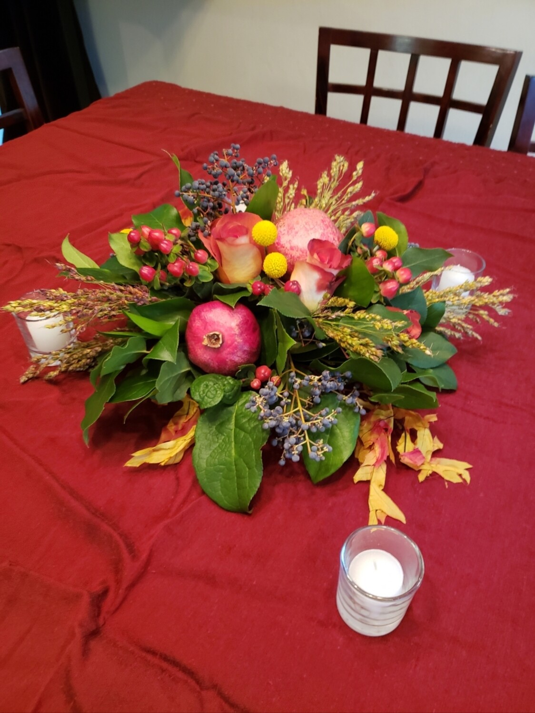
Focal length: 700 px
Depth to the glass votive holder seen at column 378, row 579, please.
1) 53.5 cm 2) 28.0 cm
1) 53.5 cm
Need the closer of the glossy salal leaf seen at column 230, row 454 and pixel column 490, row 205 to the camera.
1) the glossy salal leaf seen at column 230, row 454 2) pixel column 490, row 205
1) the glossy salal leaf seen at column 230, row 454
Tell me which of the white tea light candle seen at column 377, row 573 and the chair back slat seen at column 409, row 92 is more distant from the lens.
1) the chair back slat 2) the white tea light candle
1) the chair back slat
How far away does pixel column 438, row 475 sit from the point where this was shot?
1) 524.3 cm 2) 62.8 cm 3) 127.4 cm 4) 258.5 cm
2) 62.8 cm
